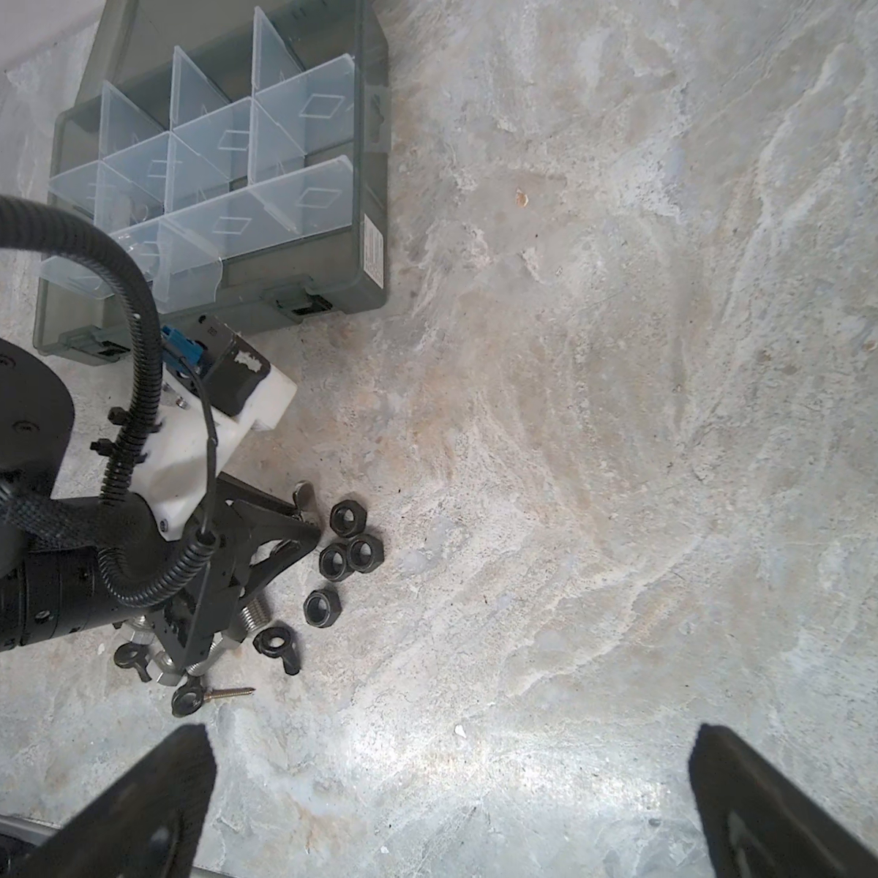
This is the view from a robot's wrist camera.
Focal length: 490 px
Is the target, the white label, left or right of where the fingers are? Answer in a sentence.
To reach the white label, the hand has to go left.

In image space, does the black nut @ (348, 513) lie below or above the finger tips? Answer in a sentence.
The black nut @ (348, 513) appears above the finger tips in the photo.

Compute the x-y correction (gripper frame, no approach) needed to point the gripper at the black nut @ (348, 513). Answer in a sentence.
In the gripper's own frame, pointing the fingers straight at the black nut @ (348, 513) calls for a shift of 64 millimeters left and 83 millimeters down.

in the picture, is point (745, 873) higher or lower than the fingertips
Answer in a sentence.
Point (745, 873) is lower in the picture.

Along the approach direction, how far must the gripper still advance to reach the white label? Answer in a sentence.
Depth-wise, along the approach, the white label lies in front of the fingers by 276 millimeters.

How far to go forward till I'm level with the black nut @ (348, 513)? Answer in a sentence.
The forward offset of the black nut @ (348, 513) from the gripper's fingertips along the gripper's axis is 219 millimeters.

